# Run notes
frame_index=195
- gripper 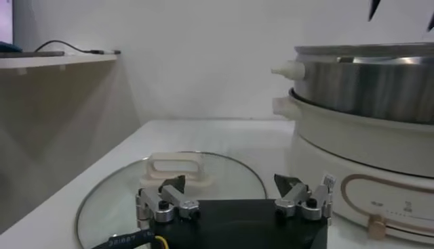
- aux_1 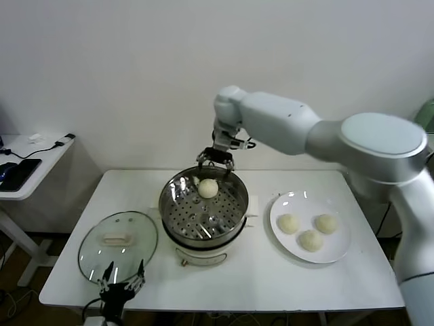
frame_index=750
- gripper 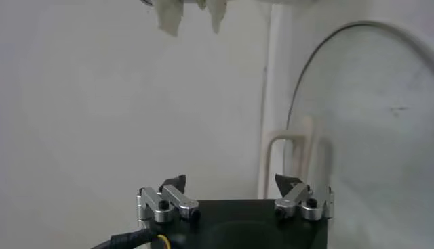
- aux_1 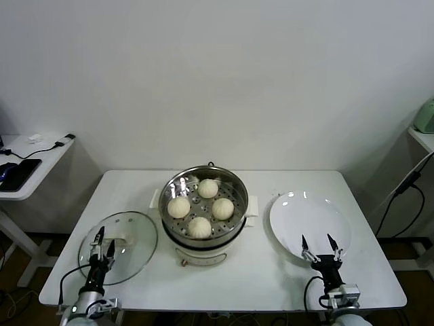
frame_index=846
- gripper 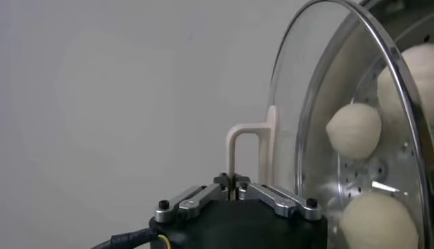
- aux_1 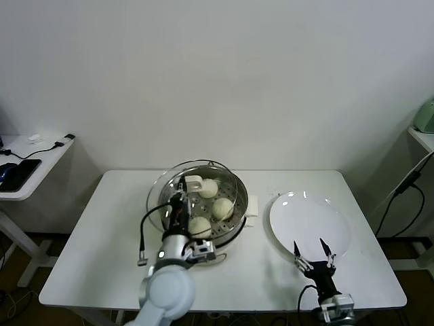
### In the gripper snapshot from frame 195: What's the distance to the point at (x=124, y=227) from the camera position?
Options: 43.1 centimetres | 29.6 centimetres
29.6 centimetres

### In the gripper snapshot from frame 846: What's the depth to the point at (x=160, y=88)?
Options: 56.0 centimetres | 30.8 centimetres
56.0 centimetres

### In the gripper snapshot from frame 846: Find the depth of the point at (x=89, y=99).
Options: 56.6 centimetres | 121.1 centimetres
56.6 centimetres

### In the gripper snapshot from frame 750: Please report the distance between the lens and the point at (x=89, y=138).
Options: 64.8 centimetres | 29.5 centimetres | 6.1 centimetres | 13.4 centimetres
64.8 centimetres

